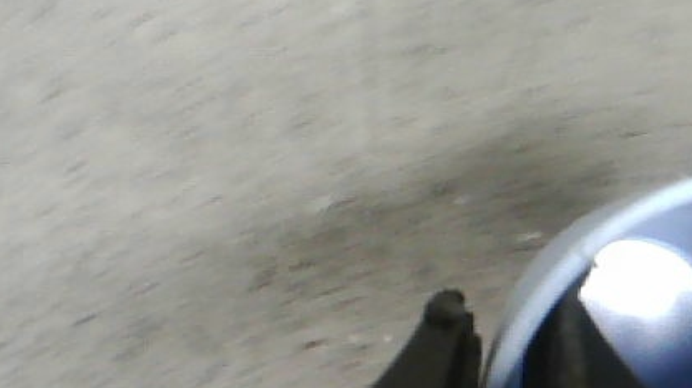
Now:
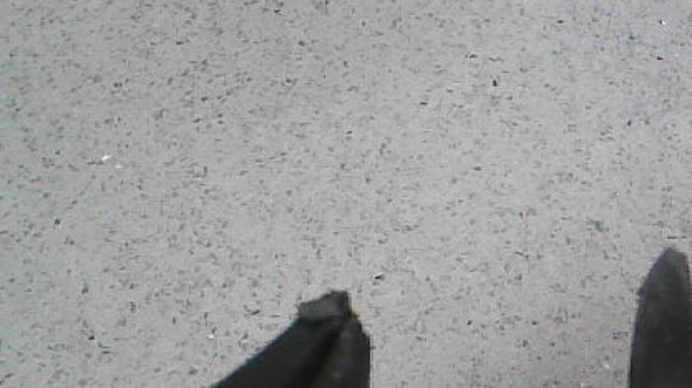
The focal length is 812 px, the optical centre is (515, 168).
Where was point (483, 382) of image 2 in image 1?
out of view
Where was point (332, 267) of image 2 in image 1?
out of view
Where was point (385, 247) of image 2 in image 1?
out of view
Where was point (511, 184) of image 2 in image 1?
out of view
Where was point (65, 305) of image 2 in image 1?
out of view
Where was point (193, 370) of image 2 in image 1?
out of view
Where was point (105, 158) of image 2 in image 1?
out of view
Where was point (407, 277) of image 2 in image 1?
out of view
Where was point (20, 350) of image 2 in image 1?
out of view
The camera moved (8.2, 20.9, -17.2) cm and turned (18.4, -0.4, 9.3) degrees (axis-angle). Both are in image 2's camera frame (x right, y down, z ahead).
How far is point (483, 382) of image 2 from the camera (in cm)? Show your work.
Same point in image 1: out of view, so can't triangulate
Depth by eye ≈ 29.7 cm
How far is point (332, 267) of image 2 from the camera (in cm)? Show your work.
Same point in image 1: out of view, so can't triangulate
Depth by eye ≈ 31.7 cm
